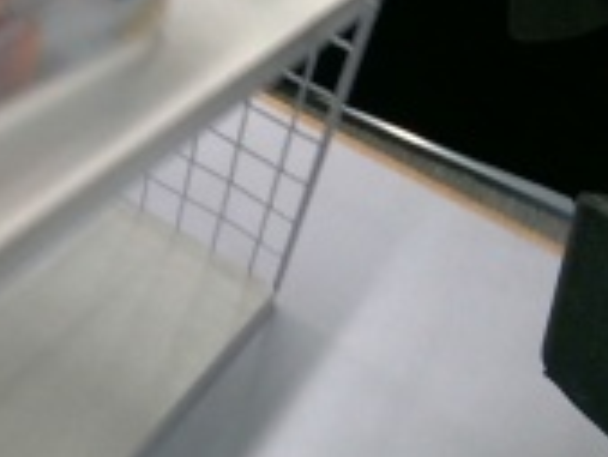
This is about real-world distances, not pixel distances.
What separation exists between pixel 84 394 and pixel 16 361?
0.125 ft

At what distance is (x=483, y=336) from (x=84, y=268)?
231 mm

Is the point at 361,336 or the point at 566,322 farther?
the point at 361,336

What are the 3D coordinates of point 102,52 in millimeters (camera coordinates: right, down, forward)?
(-58, -51, 218)

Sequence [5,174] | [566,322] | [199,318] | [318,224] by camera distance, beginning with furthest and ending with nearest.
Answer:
[318,224], [199,318], [5,174], [566,322]

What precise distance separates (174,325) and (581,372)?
0.318 meters

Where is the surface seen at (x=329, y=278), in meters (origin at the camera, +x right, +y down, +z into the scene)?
(0.013, 0.030, 0.475)

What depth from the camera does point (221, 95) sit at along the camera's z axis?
0.232m

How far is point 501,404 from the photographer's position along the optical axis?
1.445ft

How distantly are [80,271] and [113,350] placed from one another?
0.057 meters

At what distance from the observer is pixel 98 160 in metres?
0.192

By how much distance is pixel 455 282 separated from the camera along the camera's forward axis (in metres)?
0.504

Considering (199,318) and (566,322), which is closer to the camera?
(566,322)

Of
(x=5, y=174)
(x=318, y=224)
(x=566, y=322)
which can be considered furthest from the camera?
(x=318, y=224)

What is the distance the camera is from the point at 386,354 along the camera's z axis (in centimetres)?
44.4

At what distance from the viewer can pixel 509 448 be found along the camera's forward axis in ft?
1.378

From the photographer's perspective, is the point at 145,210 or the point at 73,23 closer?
the point at 73,23

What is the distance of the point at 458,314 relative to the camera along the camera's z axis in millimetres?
483

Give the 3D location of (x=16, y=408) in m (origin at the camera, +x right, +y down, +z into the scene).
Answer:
(-0.132, 0.083, 0.339)

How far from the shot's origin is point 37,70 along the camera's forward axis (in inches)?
7.74

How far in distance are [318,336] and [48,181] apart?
0.276 meters

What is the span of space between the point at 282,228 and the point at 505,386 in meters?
0.155

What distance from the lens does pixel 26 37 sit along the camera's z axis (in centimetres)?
18.5
